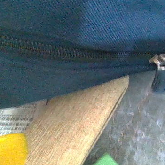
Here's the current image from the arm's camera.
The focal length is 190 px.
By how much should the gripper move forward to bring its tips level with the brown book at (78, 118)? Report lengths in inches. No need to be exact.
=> Measured along the approach axis, the fingertips are short of the brown book at (78, 118) by 3 in.
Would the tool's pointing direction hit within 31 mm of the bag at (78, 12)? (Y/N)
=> N
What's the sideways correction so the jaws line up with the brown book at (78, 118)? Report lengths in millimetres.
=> The side-to-side move that centers the gripper on the brown book at (78, 118) is 31 mm to the left.
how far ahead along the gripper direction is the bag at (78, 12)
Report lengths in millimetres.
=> For the fingertips to be even with the bag at (78, 12), the arm must advance 20 mm.
